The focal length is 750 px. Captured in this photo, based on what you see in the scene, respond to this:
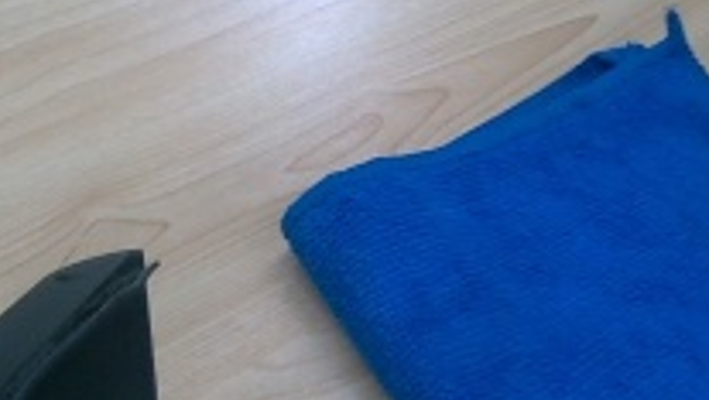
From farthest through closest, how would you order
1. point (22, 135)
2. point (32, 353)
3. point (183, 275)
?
point (22, 135), point (183, 275), point (32, 353)

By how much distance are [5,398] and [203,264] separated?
13.1 centimetres

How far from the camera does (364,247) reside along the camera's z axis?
0.183 metres

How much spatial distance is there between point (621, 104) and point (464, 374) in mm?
110

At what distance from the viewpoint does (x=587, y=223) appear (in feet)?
0.671

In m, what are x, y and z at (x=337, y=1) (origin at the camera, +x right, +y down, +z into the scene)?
(-0.006, -0.070, 0.269)

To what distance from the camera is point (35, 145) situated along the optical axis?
21.9 cm

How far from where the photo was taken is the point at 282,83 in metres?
0.241

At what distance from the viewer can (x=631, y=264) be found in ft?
0.644

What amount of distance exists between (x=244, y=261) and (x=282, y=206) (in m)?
0.021

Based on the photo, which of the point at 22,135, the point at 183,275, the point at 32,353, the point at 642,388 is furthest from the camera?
the point at 22,135

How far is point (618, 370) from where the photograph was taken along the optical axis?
0.176 m

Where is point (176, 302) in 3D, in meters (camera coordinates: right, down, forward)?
(-0.045, 0.026, 0.188)

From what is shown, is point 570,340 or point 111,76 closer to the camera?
point 570,340

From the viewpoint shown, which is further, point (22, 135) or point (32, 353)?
point (22, 135)

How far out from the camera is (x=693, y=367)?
17.7 cm

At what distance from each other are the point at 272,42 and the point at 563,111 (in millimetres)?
98

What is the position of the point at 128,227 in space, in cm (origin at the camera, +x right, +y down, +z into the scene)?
(-6.1, 0.8, 20.2)

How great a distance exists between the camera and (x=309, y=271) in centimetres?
18.5

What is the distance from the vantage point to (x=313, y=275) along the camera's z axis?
184mm

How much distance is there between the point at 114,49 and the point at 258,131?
60 millimetres

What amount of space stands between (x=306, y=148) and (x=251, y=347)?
2.66 inches

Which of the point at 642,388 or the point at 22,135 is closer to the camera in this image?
the point at 642,388
